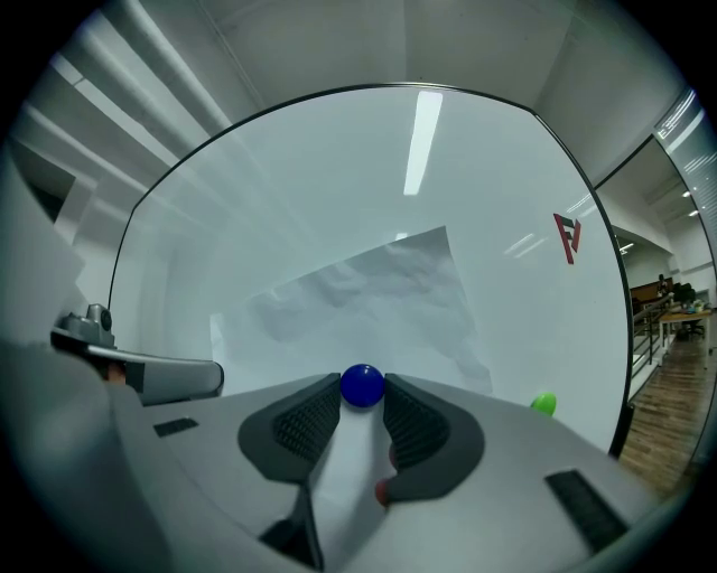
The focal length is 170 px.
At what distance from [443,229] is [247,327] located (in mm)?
175

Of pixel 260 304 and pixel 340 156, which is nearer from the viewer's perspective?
pixel 260 304

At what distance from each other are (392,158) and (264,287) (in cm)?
17.6

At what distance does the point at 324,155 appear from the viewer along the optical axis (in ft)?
0.532

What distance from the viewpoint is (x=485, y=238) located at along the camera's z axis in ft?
0.376

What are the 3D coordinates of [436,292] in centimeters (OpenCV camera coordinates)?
(5.7, 0.3, 12.1)

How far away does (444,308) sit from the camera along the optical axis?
0.118m

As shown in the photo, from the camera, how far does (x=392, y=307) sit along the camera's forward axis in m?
0.121

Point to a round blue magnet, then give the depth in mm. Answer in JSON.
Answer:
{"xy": [361, 384], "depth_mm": 99}

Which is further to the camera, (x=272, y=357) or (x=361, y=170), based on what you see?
(x=361, y=170)

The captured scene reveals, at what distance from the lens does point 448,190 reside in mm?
131

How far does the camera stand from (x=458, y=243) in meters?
0.117

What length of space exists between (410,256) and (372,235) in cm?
3.4

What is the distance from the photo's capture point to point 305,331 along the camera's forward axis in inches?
4.65

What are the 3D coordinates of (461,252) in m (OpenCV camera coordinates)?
(0.076, -0.027, 0.115)

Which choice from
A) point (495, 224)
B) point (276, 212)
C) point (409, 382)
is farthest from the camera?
point (276, 212)

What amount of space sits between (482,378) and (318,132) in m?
0.333

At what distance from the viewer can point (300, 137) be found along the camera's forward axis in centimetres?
18.3
